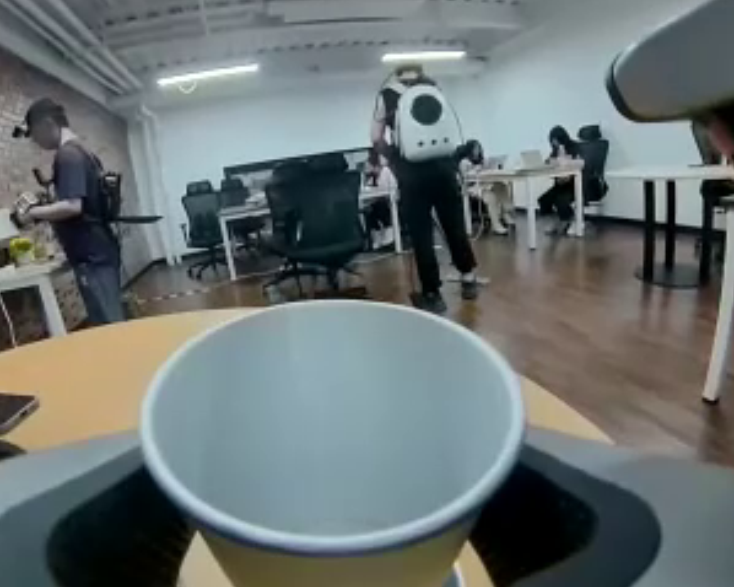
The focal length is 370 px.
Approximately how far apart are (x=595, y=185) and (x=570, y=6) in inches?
81.20

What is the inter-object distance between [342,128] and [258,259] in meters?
2.121

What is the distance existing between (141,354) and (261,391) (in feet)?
1.587

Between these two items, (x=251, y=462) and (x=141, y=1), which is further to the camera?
(x=141, y=1)

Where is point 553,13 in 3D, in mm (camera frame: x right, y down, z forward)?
(2319, -3192, 3437)

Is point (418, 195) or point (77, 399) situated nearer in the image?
point (77, 399)

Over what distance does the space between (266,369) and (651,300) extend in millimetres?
2597

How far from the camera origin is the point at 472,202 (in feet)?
14.250

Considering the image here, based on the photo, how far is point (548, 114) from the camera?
408.3 centimetres

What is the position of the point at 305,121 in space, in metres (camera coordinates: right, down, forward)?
(-0.797, -2.307, 4.553)

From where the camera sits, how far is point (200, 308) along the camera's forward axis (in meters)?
2.913

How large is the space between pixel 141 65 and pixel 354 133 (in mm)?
3000

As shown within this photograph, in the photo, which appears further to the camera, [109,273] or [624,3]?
[624,3]

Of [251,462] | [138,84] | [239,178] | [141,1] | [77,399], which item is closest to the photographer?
[251,462]

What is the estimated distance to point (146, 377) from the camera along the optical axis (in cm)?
42.2

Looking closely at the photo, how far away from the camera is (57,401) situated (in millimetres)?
360

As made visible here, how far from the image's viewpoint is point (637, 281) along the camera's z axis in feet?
7.584

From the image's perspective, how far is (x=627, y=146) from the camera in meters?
3.289

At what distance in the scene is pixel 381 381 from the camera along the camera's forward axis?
121mm

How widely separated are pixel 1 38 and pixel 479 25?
485.1 cm

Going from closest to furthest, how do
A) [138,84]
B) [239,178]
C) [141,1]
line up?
[141,1], [138,84], [239,178]

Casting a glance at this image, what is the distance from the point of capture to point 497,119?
4.911 m

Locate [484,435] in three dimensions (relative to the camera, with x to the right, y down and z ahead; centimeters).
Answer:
(3.2, 3.9, 9.9)
